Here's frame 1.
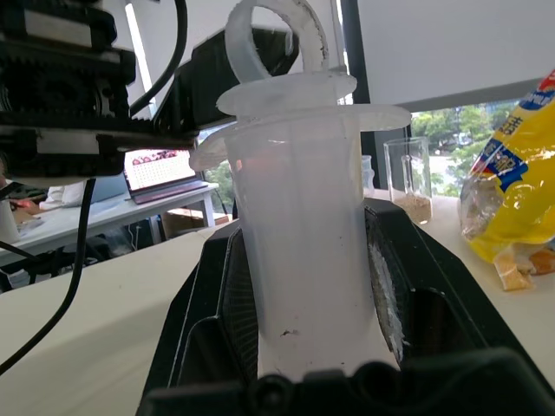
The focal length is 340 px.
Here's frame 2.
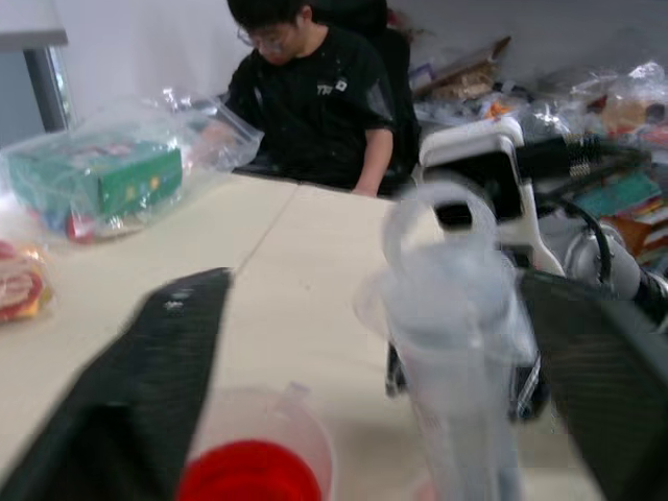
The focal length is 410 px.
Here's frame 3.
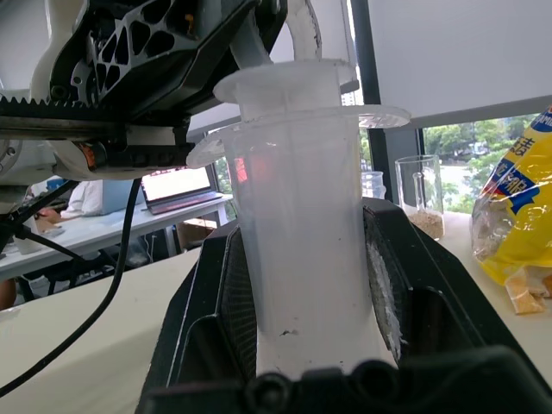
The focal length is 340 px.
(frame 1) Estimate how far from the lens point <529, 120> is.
0.264m
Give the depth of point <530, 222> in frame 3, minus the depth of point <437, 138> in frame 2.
0.073m
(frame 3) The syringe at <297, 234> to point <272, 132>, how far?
0.024m
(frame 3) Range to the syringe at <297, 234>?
0.078m
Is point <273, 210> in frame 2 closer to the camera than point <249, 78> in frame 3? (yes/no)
no
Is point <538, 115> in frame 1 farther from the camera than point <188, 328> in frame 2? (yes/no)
yes
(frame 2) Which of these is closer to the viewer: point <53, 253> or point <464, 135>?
point <464, 135>
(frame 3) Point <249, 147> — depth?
0.079m
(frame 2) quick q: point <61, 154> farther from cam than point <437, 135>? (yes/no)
yes
